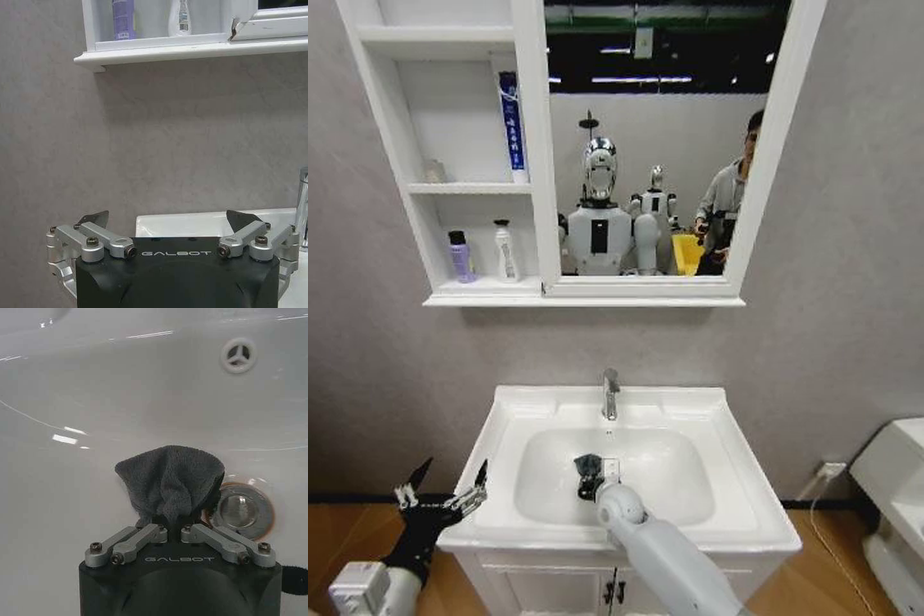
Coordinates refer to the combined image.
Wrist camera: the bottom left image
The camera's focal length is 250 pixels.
distance camera pixel [169, 421]
~24.6 cm.
distance camera the drain @ [244, 509]
~22.0 cm.
distance camera pixel [255, 379]
~21.0 cm.
